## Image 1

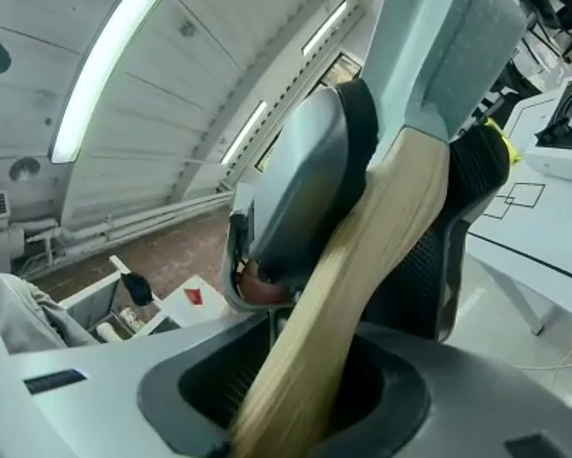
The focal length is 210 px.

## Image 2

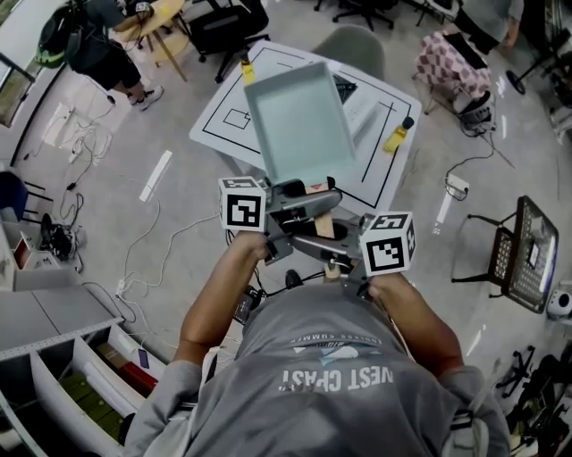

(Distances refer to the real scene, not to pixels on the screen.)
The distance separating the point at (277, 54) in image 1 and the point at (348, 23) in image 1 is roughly 272 centimetres.
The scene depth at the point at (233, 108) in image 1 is 270 centimetres.
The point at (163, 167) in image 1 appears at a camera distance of 257 centimetres.
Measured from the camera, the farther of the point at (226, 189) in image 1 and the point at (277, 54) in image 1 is the point at (226, 189) in image 1.
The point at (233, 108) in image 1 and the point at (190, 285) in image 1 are 240 centimetres apart.
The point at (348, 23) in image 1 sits 336 centimetres from the camera.
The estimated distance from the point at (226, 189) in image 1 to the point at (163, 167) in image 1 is 215 centimetres.
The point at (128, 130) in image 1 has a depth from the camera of 164 centimetres.
